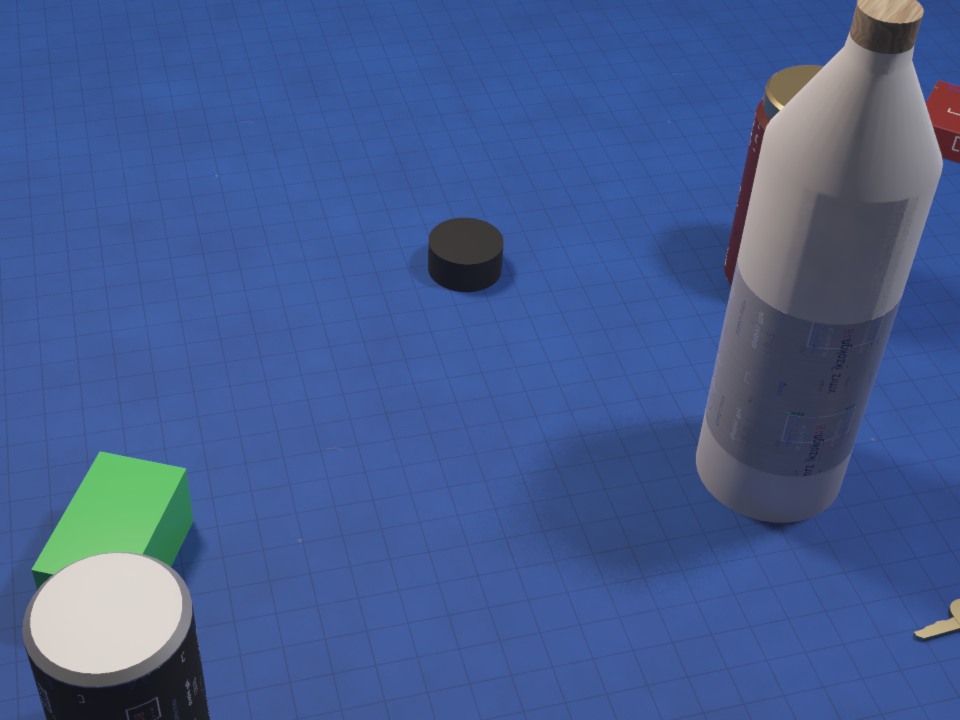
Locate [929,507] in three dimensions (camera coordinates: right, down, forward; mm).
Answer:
(267, 88, 848)

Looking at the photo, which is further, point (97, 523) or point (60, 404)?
point (60, 404)

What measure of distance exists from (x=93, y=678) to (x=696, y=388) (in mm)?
446

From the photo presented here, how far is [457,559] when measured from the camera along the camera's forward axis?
2.639 ft

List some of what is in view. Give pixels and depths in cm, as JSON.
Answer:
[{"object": "cap", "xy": [465, 254], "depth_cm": 96.5}]

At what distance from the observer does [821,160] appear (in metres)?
0.68

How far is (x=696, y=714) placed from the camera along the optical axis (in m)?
0.74

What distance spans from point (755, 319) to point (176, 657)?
13.41 inches

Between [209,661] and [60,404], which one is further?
[60,404]

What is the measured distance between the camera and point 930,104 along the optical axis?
1.12 metres

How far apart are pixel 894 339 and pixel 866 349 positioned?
22.2cm

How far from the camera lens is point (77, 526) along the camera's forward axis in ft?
2.47

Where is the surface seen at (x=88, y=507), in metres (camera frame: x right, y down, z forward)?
(-0.209, 0.079, 0.764)

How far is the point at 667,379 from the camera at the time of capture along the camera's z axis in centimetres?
92.0

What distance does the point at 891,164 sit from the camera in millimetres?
673

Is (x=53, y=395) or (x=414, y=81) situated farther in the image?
(x=414, y=81)

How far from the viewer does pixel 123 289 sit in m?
0.96

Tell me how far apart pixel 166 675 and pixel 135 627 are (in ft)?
0.08
